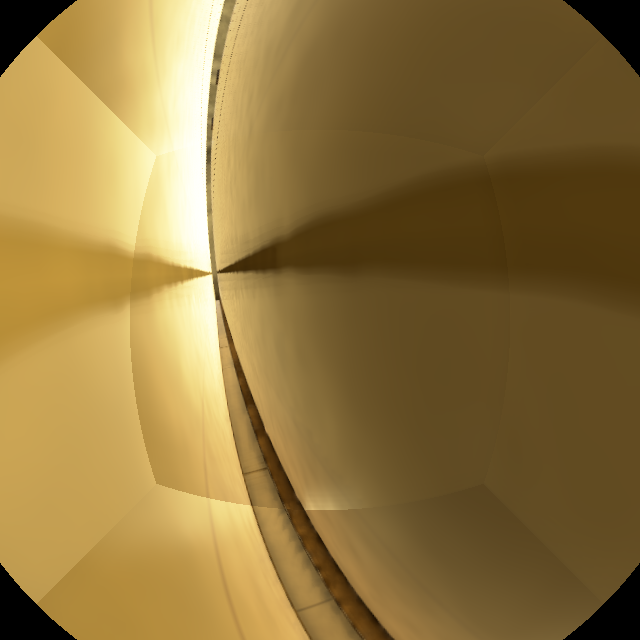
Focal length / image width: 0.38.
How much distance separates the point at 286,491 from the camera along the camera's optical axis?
50.0 cm

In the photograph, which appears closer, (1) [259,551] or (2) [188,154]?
(1) [259,551]

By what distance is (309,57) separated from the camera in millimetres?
103

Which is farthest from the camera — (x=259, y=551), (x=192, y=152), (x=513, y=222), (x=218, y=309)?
(x=218, y=309)

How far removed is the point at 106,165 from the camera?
3.07 inches

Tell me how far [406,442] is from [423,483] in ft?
0.078

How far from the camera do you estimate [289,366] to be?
0.276m

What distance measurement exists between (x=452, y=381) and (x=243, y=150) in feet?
1.596

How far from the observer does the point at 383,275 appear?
0.326 ft

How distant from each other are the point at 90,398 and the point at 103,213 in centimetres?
9.6

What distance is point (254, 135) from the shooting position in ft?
0.896

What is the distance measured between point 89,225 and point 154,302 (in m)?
0.132

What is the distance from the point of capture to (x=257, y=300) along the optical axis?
40.1 centimetres

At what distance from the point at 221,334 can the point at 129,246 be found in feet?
8.212

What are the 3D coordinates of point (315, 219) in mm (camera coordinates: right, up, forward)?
(-3, 65, 148)

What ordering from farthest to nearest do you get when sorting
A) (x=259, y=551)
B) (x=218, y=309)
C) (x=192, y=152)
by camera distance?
(x=218, y=309) → (x=192, y=152) → (x=259, y=551)

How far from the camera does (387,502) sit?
0.398ft

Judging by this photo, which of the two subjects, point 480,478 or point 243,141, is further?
point 243,141

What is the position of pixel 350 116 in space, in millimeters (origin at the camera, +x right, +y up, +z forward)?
(15, 102, 90)

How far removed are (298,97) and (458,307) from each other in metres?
0.192

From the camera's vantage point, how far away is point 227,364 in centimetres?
164.5

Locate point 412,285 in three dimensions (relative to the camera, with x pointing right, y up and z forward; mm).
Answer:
(34, 13, 85)

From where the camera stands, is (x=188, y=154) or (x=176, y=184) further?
(x=188, y=154)
